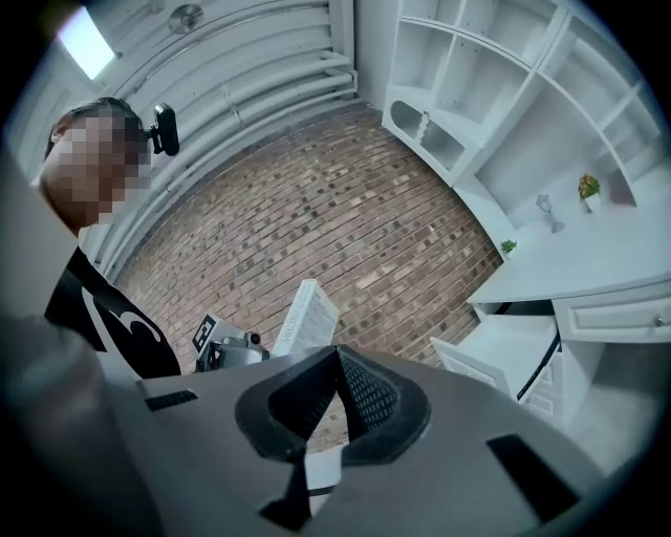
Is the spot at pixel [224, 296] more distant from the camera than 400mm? Yes.
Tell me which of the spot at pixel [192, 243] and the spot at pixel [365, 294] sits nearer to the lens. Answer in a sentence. The spot at pixel [365, 294] is nearer the lens.
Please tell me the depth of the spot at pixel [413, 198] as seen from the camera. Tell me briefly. Depth: 850mm.
